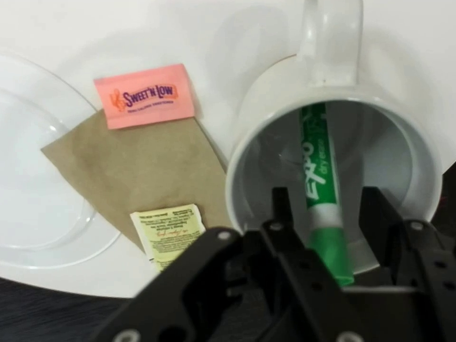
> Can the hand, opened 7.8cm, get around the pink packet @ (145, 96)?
yep
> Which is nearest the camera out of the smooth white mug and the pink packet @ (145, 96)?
Pretty sure it's the smooth white mug.
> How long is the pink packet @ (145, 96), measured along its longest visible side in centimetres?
Maybe 6.0cm.
